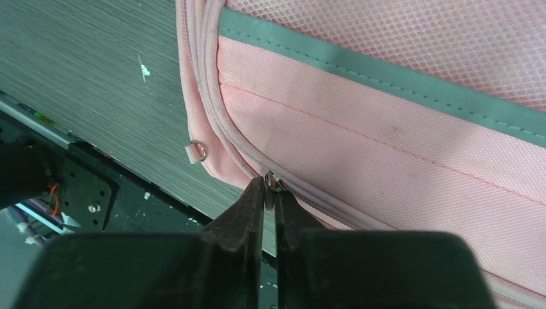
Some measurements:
the spot at pixel <128, 199> depth value ... 0.292 meters
closer one (the spot at pixel <31, 235>, the spot at pixel <147, 128>) ... the spot at pixel <147, 128>
measured depth of the spot at pixel <273, 70> ... 0.115 meters
the spot at pixel <58, 284> observed depth ... 0.031 meters
distance the spot at pixel <299, 158> to the spot at pixel <31, 235> ... 0.389 meters
the spot at pixel <273, 70> ↔ the spot at pixel <147, 128> distance ... 0.192 meters
